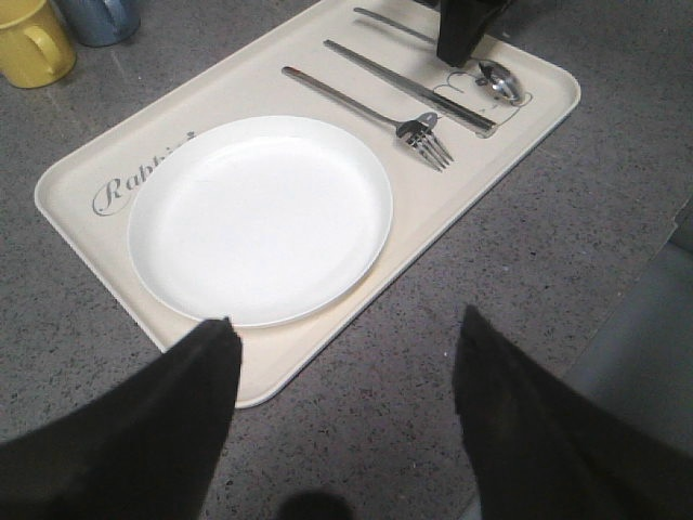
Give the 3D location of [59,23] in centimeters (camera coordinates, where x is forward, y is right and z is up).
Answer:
(48.7, -26.3, 19.4)

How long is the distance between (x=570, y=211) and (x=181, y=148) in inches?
11.40

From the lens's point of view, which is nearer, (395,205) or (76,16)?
(395,205)

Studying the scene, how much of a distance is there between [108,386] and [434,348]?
0.199m

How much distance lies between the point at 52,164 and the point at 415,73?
0.316 metres

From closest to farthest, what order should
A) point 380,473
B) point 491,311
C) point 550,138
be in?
1. point 380,473
2. point 491,311
3. point 550,138

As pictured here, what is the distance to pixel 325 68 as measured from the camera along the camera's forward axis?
0.485 m

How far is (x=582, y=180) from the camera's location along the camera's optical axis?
390 millimetres

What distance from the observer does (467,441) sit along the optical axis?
4.37 inches

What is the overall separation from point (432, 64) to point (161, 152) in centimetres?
24.7

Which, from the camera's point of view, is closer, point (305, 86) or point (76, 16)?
point (305, 86)

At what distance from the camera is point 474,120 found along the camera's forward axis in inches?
16.88

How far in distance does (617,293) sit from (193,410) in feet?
1.029

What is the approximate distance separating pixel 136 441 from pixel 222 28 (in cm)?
52.8

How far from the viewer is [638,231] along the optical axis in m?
0.362

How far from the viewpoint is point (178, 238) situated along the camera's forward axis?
0.380m

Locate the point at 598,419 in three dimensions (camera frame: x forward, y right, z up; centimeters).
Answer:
(7.8, 3.6, -2.7)

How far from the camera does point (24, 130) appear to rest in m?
0.467

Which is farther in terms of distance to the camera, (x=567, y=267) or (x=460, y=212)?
(x=460, y=212)

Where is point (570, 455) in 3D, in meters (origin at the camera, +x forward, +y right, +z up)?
(0.073, 0.030, -0.030)

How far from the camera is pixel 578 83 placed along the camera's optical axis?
434mm

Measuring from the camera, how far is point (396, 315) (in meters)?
0.338

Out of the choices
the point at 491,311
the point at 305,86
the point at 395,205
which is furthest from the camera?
the point at 305,86
